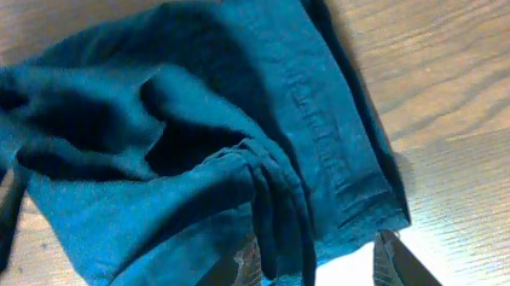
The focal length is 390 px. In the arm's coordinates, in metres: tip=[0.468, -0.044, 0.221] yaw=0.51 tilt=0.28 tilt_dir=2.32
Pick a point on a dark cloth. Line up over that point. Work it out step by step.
Dark cloth: at (185, 128)
Going straight down, the gripper lands at: (334, 124)
Error right in the picture ≈ -0.111 m
Error up in the picture ≈ -0.003 m
Picture right, in the arm's axes = (cos(yaw), sin(yaw)) = (cos(0.51), sin(0.51)) = (0.873, 0.488)
Picture up, in the arm's axes = (-sin(yaw), cos(yaw)) = (-0.488, 0.873)
Move = error right × picture right + error up × picture up = -0.111 × (0.873, 0.488) + (-0.003) × (-0.488, 0.873) = (-0.095, -0.057) m
Goal = tip + move = (0.468, -0.044) + (-0.095, -0.057) = (0.373, -0.101) m
Distance to move = √((-0.095)² + (-0.057)²) = 0.111 m
Already lined up (within 0.02 m)? 0.111 ≥ 0.02, so no
